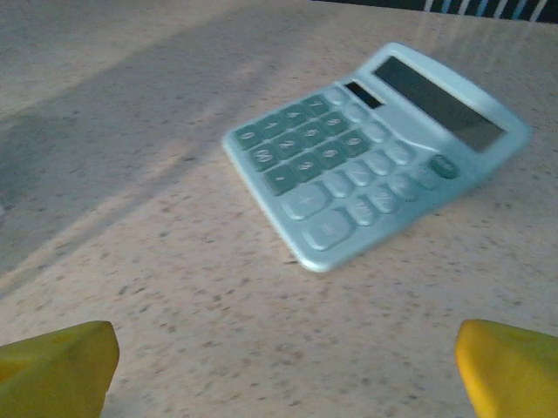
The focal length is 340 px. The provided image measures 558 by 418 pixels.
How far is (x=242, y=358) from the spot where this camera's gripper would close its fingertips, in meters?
0.067

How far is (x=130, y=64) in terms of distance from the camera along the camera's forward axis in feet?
0.993

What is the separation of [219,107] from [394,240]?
166mm

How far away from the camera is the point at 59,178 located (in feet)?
0.707

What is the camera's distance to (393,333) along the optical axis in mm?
157

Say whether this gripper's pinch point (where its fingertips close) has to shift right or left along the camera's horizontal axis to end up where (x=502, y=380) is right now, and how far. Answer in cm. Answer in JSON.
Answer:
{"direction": "right", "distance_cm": 4.8}

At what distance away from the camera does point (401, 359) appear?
15.0 centimetres

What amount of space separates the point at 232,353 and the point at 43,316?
93 mm

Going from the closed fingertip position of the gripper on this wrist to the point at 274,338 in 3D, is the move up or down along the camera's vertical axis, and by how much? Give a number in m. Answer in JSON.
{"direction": "down", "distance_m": 0.023}

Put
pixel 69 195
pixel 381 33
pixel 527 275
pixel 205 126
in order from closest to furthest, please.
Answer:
pixel 527 275 < pixel 69 195 < pixel 205 126 < pixel 381 33

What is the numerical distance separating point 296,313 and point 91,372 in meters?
0.098

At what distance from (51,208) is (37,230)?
1.6cm

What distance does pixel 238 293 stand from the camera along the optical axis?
0.169 metres

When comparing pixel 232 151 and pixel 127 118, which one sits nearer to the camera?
pixel 232 151

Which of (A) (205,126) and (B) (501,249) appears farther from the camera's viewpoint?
(A) (205,126)

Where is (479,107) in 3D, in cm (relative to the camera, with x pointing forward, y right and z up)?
(19.8, 11.7, 6.2)

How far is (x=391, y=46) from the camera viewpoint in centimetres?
23.9

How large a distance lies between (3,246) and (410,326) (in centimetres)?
21.6

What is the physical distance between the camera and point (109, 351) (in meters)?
0.091

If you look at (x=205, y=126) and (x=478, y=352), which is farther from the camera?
(x=205, y=126)

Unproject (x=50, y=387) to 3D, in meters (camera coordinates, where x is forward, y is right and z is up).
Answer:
(0.069, -0.047, -0.035)

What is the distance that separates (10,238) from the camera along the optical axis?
187 mm

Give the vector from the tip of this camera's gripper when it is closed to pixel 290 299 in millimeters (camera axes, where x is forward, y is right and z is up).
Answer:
(74, 4, -8)

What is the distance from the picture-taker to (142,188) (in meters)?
0.211

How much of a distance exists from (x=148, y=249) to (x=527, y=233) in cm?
21.2

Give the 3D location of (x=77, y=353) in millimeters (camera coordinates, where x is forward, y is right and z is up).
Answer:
(77, -46, -32)

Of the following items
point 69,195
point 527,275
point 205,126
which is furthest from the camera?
point 205,126
